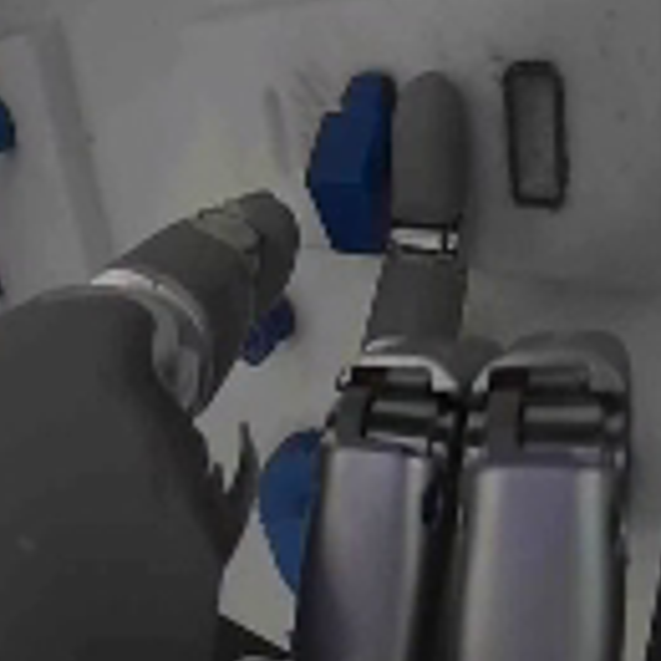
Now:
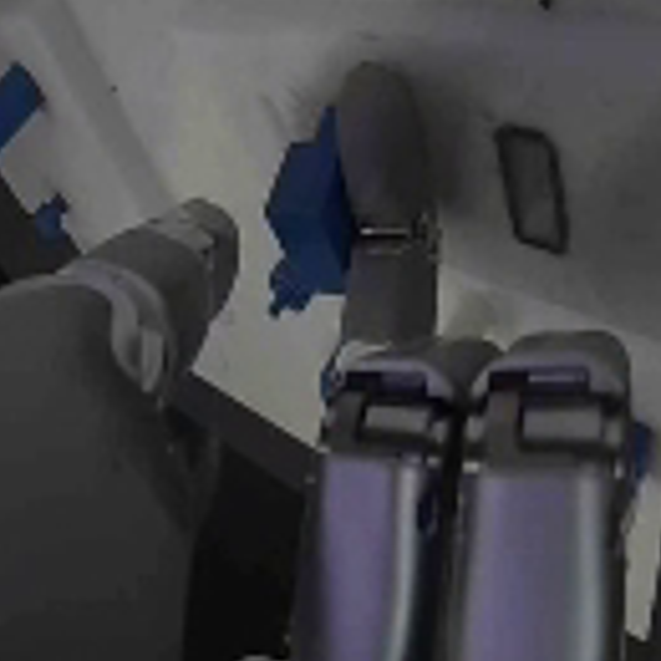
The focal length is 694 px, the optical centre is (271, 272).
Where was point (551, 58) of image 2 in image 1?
out of view
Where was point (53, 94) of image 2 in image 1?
[27, 126]
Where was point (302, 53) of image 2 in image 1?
[320, 29]
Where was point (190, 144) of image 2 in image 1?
[161, 192]
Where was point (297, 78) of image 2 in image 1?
[308, 60]
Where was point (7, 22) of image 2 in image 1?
out of view
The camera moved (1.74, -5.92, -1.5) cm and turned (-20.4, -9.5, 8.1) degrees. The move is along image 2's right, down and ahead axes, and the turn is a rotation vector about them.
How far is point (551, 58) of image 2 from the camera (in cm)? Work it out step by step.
In image 1: out of view, so can't triangulate
Depth: about 9.8 cm
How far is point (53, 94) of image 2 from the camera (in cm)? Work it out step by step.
In image 1: (27, 126)
Lens distortion: too large to triangulate
Depth: about 23.0 cm
